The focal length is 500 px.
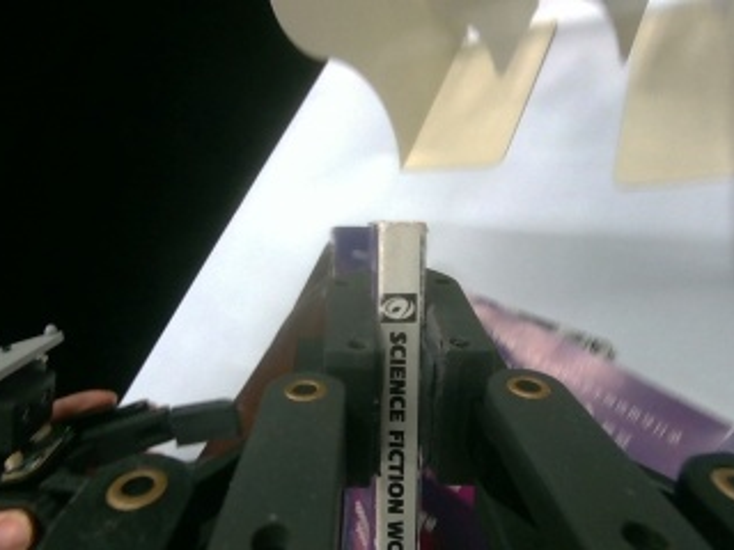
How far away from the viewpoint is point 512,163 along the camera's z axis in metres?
0.328

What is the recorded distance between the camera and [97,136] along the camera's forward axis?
3.566 feet

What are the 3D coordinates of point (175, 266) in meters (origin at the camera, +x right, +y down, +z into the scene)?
(-0.495, -0.021, 1.265)

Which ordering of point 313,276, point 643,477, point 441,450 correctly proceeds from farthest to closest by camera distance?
point 313,276
point 441,450
point 643,477

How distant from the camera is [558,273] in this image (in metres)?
0.270

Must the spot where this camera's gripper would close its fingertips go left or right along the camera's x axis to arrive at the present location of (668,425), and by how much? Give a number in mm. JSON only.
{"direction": "right", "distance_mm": 114}

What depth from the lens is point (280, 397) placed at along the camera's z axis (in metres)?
0.073

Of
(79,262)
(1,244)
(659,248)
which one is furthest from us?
(79,262)

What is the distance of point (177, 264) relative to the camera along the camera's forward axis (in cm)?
127.2

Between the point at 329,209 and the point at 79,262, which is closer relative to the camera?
the point at 329,209

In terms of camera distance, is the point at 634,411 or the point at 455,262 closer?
the point at 634,411

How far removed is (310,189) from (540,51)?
21.3 cm

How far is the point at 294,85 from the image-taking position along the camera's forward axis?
4.801ft

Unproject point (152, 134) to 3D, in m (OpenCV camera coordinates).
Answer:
(-0.518, -0.341, 1.178)

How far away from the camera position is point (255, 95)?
1.371 m

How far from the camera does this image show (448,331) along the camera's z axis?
88 millimetres

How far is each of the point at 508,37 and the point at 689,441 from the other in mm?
271

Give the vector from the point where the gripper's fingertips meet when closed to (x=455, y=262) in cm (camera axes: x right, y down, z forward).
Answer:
(5.1, -1.5, 20.1)

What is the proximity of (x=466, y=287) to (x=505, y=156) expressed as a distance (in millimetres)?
98

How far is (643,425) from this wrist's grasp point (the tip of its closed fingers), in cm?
14.7

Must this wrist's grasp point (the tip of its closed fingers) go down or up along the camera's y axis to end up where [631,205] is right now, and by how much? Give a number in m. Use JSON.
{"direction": "up", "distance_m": 0.043}

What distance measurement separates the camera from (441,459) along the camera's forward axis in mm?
87

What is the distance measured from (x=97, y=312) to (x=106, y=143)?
393mm

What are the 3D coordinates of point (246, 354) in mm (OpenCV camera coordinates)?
(-94, 62, 386)

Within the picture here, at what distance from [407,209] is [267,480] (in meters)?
0.317

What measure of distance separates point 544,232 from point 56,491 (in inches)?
11.09

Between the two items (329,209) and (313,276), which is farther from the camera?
(329,209)
